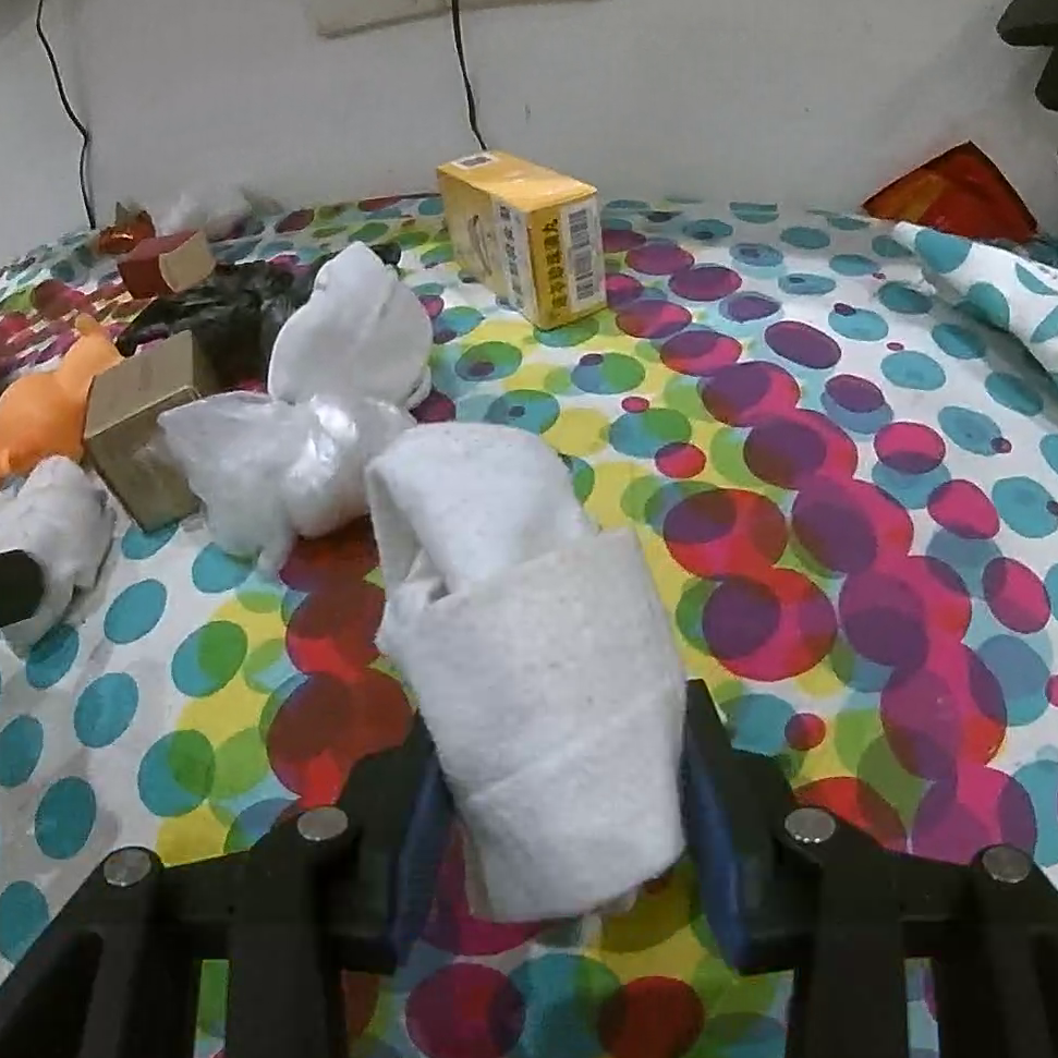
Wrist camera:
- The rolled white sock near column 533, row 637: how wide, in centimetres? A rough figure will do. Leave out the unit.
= 4
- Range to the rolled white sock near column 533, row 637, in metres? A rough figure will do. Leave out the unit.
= 0.09
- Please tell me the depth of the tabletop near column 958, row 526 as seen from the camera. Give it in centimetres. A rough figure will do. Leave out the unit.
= 16
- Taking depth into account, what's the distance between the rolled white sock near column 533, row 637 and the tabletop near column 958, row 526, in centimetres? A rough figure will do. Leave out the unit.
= 13
